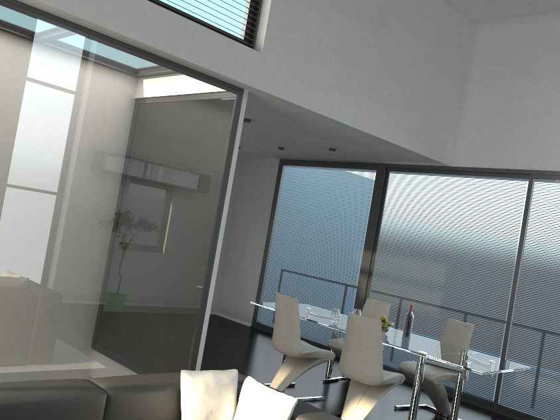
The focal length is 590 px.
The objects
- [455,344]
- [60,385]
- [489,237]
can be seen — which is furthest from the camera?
[489,237]

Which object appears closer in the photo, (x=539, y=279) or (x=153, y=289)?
(x=153, y=289)

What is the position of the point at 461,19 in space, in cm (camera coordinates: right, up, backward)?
(217, 230, -715)

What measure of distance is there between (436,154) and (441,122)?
1.26 ft

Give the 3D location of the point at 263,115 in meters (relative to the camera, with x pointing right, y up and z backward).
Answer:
(-0.17, 0.97, -6.06)

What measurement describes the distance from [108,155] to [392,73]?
3346 mm

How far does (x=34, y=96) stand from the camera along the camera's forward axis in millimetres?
3829

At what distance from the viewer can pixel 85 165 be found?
13.5ft

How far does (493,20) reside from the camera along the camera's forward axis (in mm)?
7188

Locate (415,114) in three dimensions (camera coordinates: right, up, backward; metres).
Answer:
(1.51, 1.07, -6.65)

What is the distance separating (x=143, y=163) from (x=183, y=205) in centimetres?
50

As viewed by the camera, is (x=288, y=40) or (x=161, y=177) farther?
(x=288, y=40)

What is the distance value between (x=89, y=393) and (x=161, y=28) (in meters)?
2.66

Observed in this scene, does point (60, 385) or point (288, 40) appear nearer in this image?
point (60, 385)

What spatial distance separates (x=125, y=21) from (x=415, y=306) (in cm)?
496

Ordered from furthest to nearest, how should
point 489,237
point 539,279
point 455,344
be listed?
point 489,237, point 539,279, point 455,344

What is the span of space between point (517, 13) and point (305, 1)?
9.90 feet

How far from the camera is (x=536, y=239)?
647 centimetres

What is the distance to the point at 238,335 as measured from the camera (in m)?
8.38

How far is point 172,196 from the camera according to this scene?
15.3 ft

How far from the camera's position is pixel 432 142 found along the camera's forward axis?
696 cm

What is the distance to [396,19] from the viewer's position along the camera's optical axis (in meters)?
6.25

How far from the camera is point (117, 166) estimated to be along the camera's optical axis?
14.1 ft
